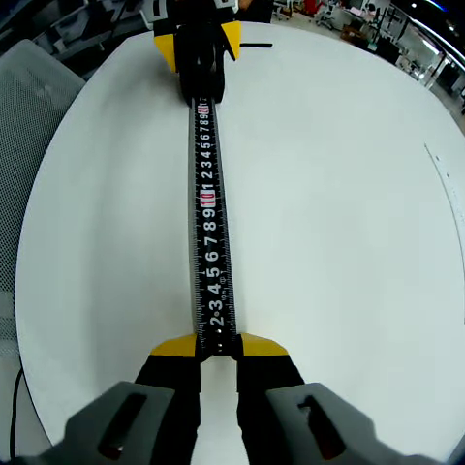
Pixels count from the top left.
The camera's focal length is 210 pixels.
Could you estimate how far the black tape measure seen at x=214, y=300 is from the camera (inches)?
4.7 in
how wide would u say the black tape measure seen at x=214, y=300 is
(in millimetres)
23 mm
